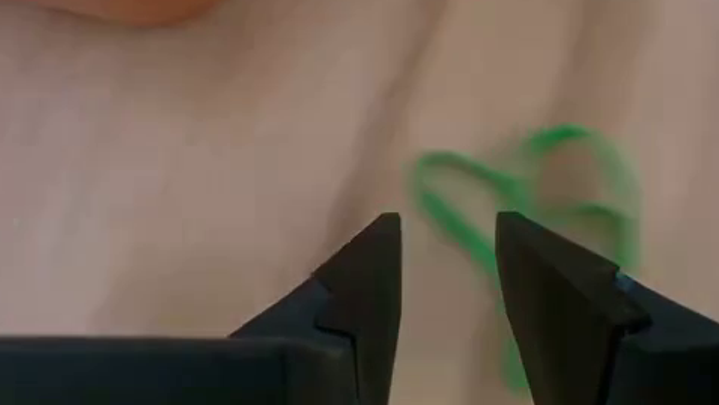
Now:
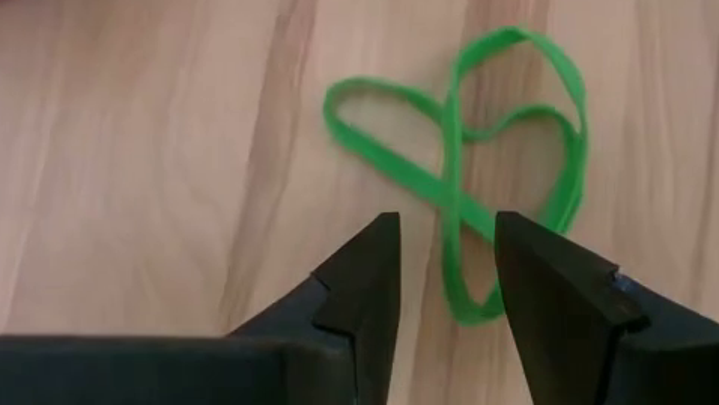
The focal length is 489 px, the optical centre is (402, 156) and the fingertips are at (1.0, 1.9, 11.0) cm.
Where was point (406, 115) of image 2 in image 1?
[480, 187]
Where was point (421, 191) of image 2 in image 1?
[481, 255]
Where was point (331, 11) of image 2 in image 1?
[431, 89]
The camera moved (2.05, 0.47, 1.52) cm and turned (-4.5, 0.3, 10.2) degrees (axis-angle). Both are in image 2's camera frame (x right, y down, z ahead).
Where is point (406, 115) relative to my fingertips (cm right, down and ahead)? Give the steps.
In image 1: (480, 187)
Lens distortion: small
With the camera's turn undone = (480, 187) rotated by (4.5, -0.3, -10.2) degrees = (478, 135)
Disparity in x = 478 − 406 = 72 px
Pixels from centre = 478 − 402 = 76 px
Depth = (focal length × move right − pixels from centre × move ahead) ÷ disparity = (489 × 2.05 − 76 × 1.52) ÷ 72 = (1002.45 − 115.52) ÷ 72 = 886.93 ÷ 72 = 12.3 cm
Right of the camera = (x − centre x) × depth ÷ focal length = (406 − 402) × 12.3 ÷ 489 = 0.1 cm
Down from the camera = (y − centre y) × depth ÷ focal length = (115 − 156) × 12.3 ÷ 489 = -1.0 cm
Offset = (right, down, depth) − fingertips = (0.1, -1.0, 12.3) − (1.0, 1.9, 11.0) = (-0.9, -2.9, 1.3) cm
If I closed now, would that point be between the fingertips? no
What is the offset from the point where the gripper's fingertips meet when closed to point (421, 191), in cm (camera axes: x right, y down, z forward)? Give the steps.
In image 1: (481, 255)
Lens distortion: small
With the camera's turn undone = (481, 255) rotated by (4.5, -0.3, -10.2) degrees = (490, 201)
Disparity in x = 490 − 421 = 69 px
Pixels from centre = 490 − 402 = 88 px
Depth = (focal length × move right − pixels from centre × move ahead) ÷ disparity = (489 × 2.05 − 88 × 1.52) ÷ 69 = (1002.45 − 133.76) ÷ 69 = 868.69 ÷ 69 = 12.6 cm
Right of the camera = (x − centre x) × depth ÷ focal length = (421 − 402) × 12.6 ÷ 489 = 0.5 cm
Down from the camera = (y − centre y) × depth ÷ focal length = (191 − 156) × 12.6 ÷ 489 = 0.9 cm
Offset = (right, down, depth) − fingertips = (0.5, 0.9, 12.6) − (1.0, 1.9, 11.0) = (-0.5, -1.0, 1.6) cm
If I closed now, would that point be between the fingertips? no
